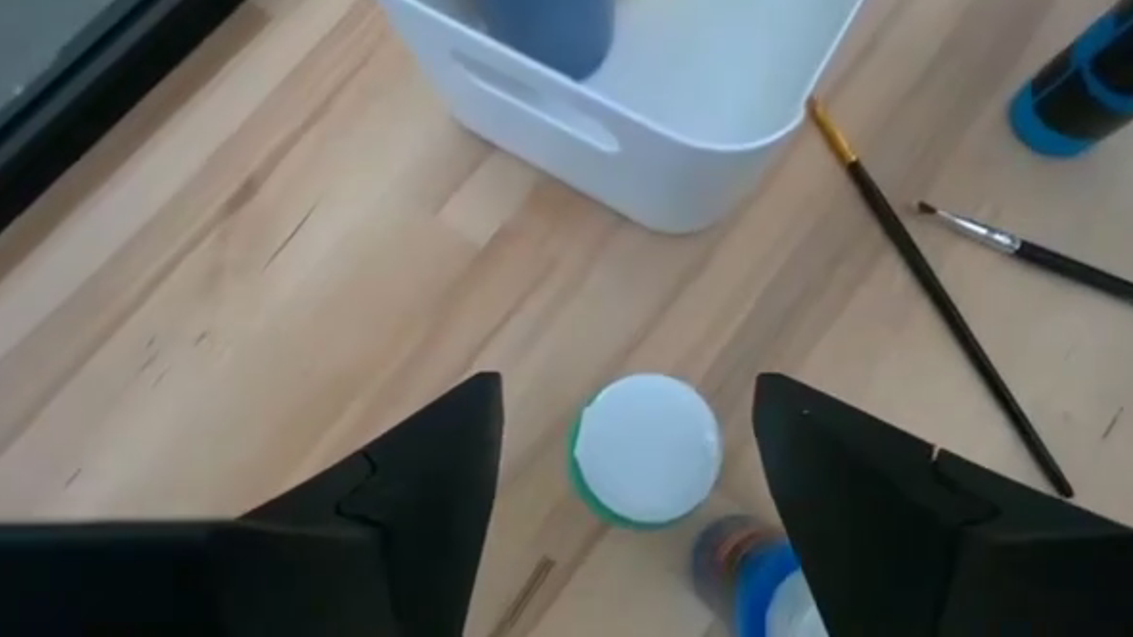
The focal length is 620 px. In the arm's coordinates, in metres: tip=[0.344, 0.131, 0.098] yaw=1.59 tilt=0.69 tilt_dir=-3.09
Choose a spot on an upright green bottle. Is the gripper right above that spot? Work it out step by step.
Upright green bottle: pixel (647, 449)
Spot straight below the gripper: (631, 411)
Offset right in the image ~ 0.003 m
Offset up in the image ~ -0.007 m
Image right, in the arm's axes = (cos(yaw), sin(yaw)) = (cos(1.59), sin(1.59)) = (-0.019, 1.000)
Image up, in the arm's axes = (-sin(yaw), cos(yaw)) = (-1.000, -0.019)
Move = offset right * image right + offset up * image up = 0.003 * (-0.019, 1.000) + (-0.007) * (-1.000, -0.019) = (0.007, 0.003) m
Goal = tip + move = (0.344, 0.131) + (0.007, 0.003) = (0.351, 0.134) m
Distance to move = sqrt(0.007**2 + 0.003**2) = 0.008 m
Lined up (within 0.02 m)? 0.008 < 0.02, so yes
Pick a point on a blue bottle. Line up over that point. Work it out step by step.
Blue bottle: pixel (773, 582)
Spot straight below the gripper: (631, 411)
Offset right in the image ~ 0.030 m
Offset up in the image ~ -0.032 m
Image right, in the arm's axes = (cos(yaw), sin(yaw)) = (cos(1.59), sin(1.59)) = (-0.019, 1.000)
Image up, in the arm's axes = (-sin(yaw), cos(yaw)) = (-1.000, -0.019)
Move = offset right * image right + offset up * image up = 0.030 * (-0.019, 1.000) + (-0.032) * (-1.000, -0.019) = (0.031, 0.031) m
Goal = tip + move = (0.344, 0.131) + (0.031, 0.031) = (0.375, 0.162) m
Distance to move = sqrt(0.031**2 + 0.031**2) = 0.044 m
Lined up to begin with (within 0.02 m)? 0.044 >= 0.02, so no
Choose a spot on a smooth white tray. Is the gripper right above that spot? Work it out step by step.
Smooth white tray: pixel (704, 79)
Spot straight below the gripper: (631, 411)
Offset right in the image ~ 0.038 m
Offset up in the image ~ 0.143 m
Image right, in the arm's axes = (cos(yaw), sin(yaw)) = (cos(1.59), sin(1.59)) = (-0.019, 1.000)
Image up, in the arm's axes = (-sin(yaw), cos(yaw)) = (-1.000, -0.019)
Move = offset right * image right + offset up * image up = 0.038 * (-0.019, 1.000) + 0.143 * (-1.000, -0.019) = (-0.144, 0.035) m
Goal = tip + move = (0.344, 0.131) + (-0.144, 0.035) = (0.200, 0.166) m
Distance to move = sqrt((-0.144)**2 + 0.035**2) = 0.148 m
Lined up (within 0.02 m)? 0.148 >= 0.02, so no
